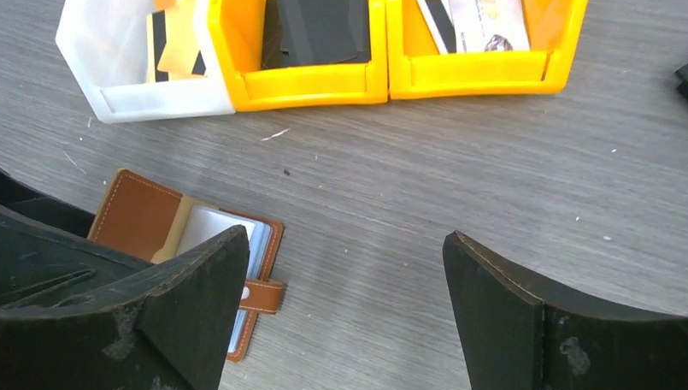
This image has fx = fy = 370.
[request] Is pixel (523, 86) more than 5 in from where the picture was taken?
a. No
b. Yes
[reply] b. Yes
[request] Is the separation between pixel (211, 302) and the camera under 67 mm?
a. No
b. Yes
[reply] a. No
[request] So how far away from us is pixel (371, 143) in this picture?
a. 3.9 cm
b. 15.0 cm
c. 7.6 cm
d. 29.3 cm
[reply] d. 29.3 cm
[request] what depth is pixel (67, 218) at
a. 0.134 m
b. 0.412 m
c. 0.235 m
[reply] c. 0.235 m
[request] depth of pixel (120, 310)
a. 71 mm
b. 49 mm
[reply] a. 71 mm
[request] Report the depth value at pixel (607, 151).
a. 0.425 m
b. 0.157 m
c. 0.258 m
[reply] c. 0.258 m
